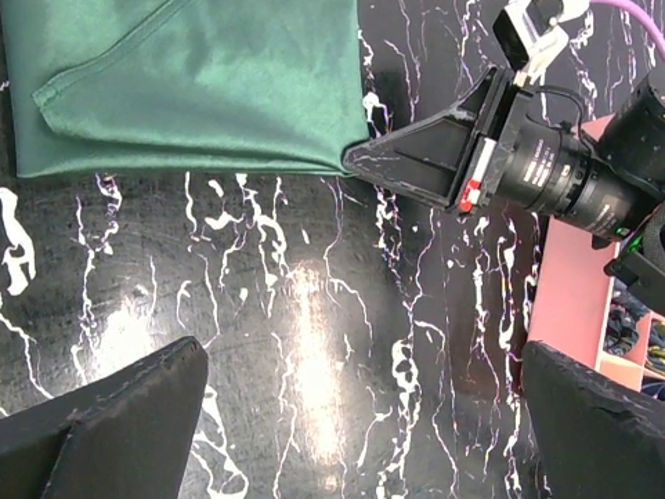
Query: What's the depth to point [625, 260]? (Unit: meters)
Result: 0.340
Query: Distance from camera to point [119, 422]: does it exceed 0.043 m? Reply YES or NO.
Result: YES
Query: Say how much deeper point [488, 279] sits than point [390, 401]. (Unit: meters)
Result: 0.069
